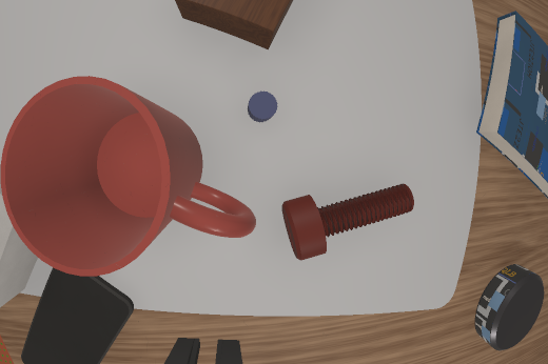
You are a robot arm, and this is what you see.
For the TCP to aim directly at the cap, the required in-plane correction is 24mm right and 96mm up.
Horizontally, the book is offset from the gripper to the right.
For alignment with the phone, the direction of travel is left.
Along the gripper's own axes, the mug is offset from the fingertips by 79mm left, 55mm up and 98mm forward.
